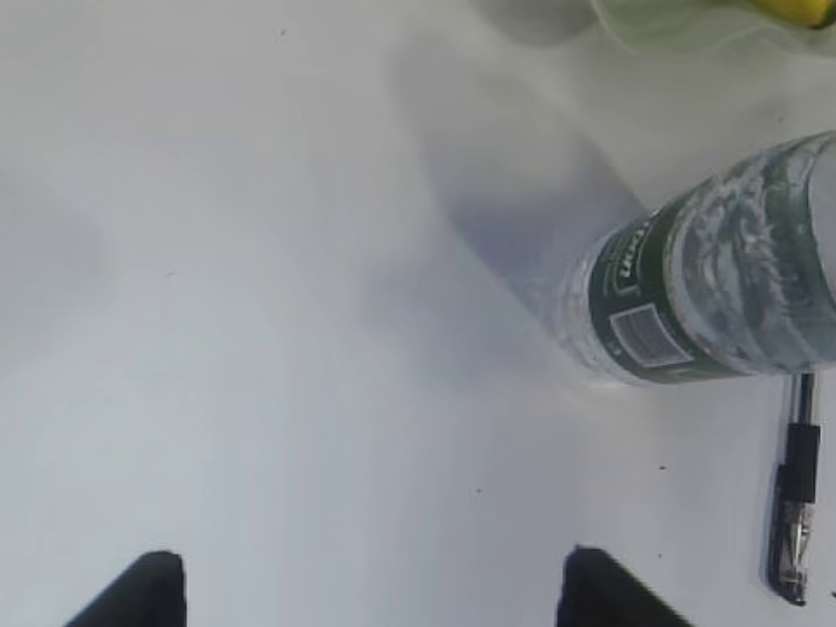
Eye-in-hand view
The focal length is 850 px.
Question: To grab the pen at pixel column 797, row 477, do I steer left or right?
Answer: Right.

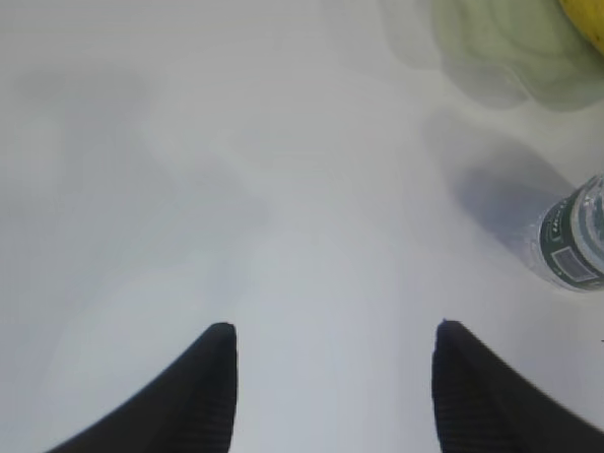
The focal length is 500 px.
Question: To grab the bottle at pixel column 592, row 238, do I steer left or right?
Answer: Right.

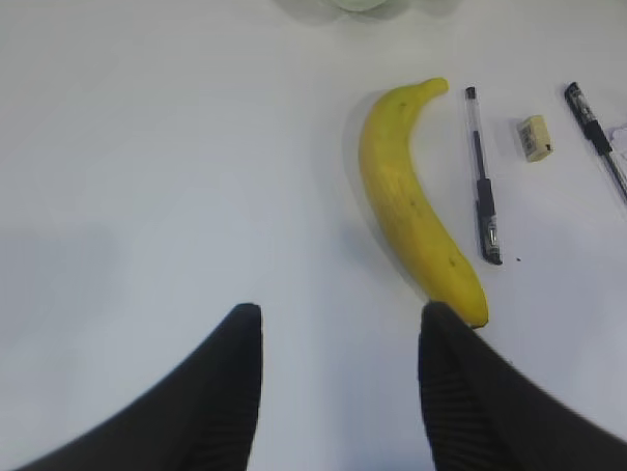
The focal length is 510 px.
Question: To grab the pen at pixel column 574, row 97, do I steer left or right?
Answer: Right.

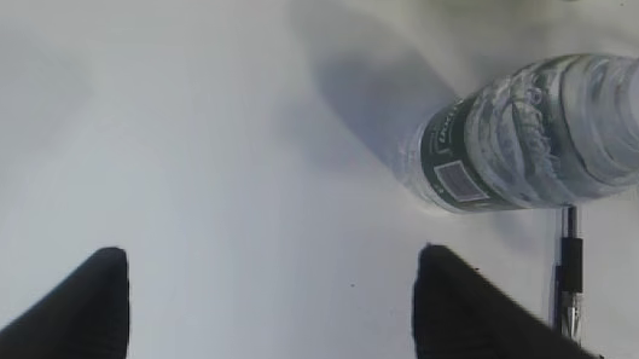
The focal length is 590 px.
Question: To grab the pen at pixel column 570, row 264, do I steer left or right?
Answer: Right.

